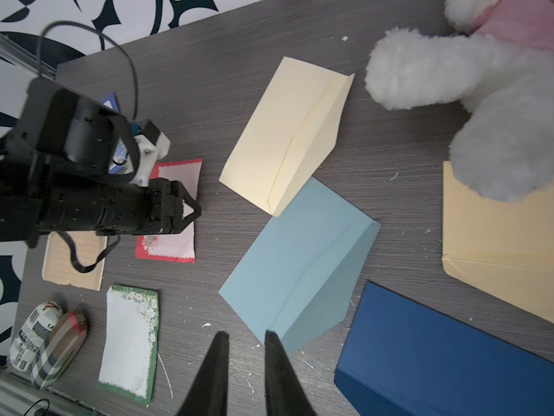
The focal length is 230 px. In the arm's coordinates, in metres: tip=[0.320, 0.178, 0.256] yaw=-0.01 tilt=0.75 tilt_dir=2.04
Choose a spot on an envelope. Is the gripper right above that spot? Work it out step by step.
Envelope: at (287, 140)
Going straight down, the gripper lands at: (321, 284)
Error right in the image ≈ -0.040 m
Error up in the image ≈ 0.196 m
Image right, in the arm's axes = (cos(yaw), sin(yaw)) = (cos(-0.01), sin(-0.01)) = (1.000, -0.010)
Image up, in the arm's axes = (-sin(yaw), cos(yaw)) = (0.010, 1.000)
Move = error right * image right + error up * image up = -0.040 * (1.000, -0.010) + 0.196 * (0.010, 1.000) = (-0.038, 0.196) m
Target = tip + move = (0.320, 0.178) + (-0.038, 0.196) = (0.282, 0.374) m
Length of the move = sqrt((-0.038)^2 + 0.196^2) = 0.200 m
Lined up (within 0.02 m)? 0.200 >= 0.02, so no
